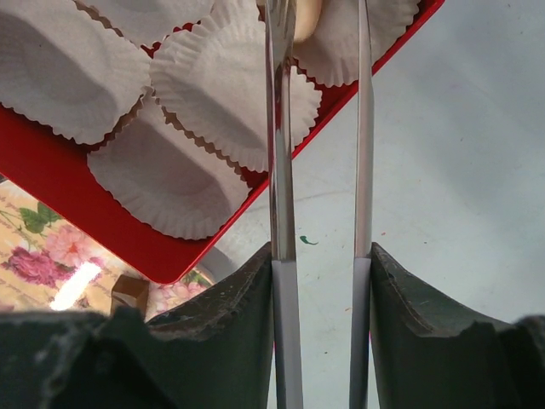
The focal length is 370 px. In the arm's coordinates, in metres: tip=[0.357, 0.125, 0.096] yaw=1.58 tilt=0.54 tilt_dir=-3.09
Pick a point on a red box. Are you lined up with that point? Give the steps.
Red box: pixel (39, 159)
Where the gripper would land: (325, 185)
Offset right in the image ≈ -0.150 m
Offset up in the image ≈ 0.027 m
Image right, in the arm's axes = (cos(yaw), sin(yaw)) = (cos(1.58), sin(1.58)) = (-0.009, 1.000)
Image up, in the arm's axes = (-sin(yaw), cos(yaw)) = (-1.000, -0.009)
Move = offset right · image right + offset up · image up = -0.150 · (-0.009, 1.000) + 0.027 · (-1.000, -0.009) = (-0.026, -0.150) m
New position = tip + move = (0.357, 0.125) + (-0.026, -0.150) = (0.331, -0.025) m
Length of the move = √((-0.026)² + (-0.150)²) = 0.152 m
Lined up (within 0.02 m)? 0.152 ≥ 0.02, so no
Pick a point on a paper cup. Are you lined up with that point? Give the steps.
Paper cup: pixel (54, 66)
Where the gripper would land: (325, 185)
Offset right in the image ≈ -0.153 m
Offset up in the image ≈ 0.074 m
Image right, in the arm's axes = (cos(yaw), sin(yaw)) = (cos(1.58), sin(1.58)) = (-0.009, 1.000)
Image up, in the arm's axes = (-sin(yaw), cos(yaw)) = (-1.000, -0.009)
Move = offset right · image right + offset up · image up = -0.153 · (-0.009, 1.000) + 0.074 · (-1.000, -0.009) = (-0.073, -0.154) m
New position = tip + move = (0.357, 0.125) + (-0.073, -0.154) = (0.284, -0.029) m
Length of the move = √((-0.073)² + (-0.154)²) = 0.170 m
Lined up (within 0.02 m)? 0.170 ≥ 0.02, so no
